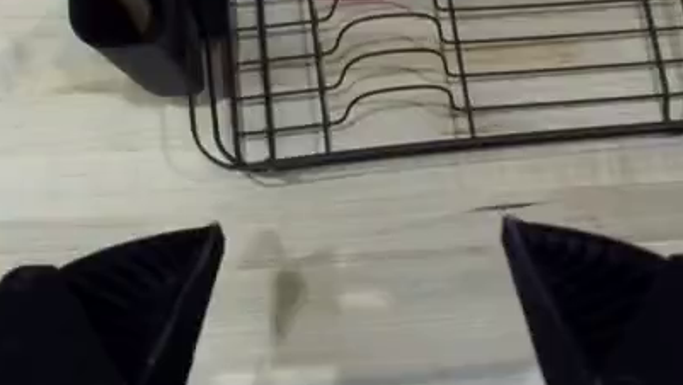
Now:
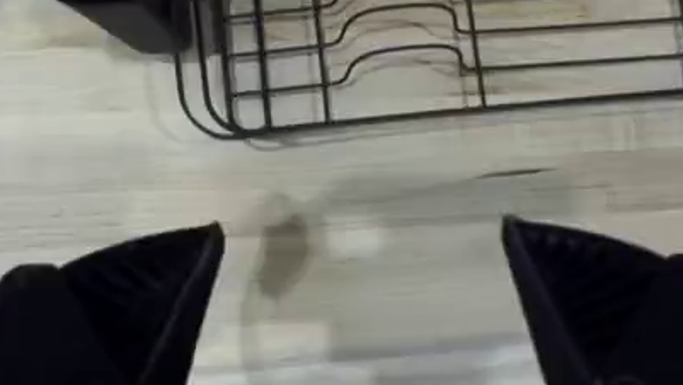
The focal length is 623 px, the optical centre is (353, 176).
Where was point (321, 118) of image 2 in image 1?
[321, 151]
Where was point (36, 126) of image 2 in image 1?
[57, 166]
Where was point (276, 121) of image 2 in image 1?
[280, 155]
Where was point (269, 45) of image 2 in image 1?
[274, 88]
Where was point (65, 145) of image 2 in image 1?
[83, 183]
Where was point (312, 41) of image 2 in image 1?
[314, 85]
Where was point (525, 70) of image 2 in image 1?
[513, 111]
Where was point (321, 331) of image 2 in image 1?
[323, 360]
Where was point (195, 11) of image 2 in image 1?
[206, 57]
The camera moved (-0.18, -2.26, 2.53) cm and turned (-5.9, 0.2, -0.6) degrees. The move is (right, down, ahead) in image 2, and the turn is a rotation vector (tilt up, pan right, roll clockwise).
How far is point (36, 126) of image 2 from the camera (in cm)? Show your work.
Match in image 1: (57, 166)
Lens distortion: small
Without the rotation = (57, 166) rotated by (5.9, -0.2, 0.6) degrees = (53, 98)
Shift in y = 98 - 126 = -28 px
Pixels from centre = 98 - 176 = -78 px
Depth = (focal length · move down - pixels from centre · move ahead) / shift = (623 · (-2.26) - (-78) · 2.53) / (-28) = (-1407.98 - (-197.34)) / (-28) = -1210.64 / (-28) = 43.2 cm
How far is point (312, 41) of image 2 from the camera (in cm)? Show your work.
Match in image 1: (314, 85)
Lens distortion: small
Without the rotation = (314, 85) rotated by (5.9, -0.2, 0.6) degrees = (312, 18)
Shift in y = 18 - 41 = -23 px
Pixels from centre = 18 - 176 = -158 px
Depth = (focal length · move down - pixels from centre · move ahead) / shift = (623 · (-2.26) - (-158) · 2.53) / (-23) = (-1407.98 - (-399.74)) / (-23) = -1008.24 / (-23) = 43.8 cm
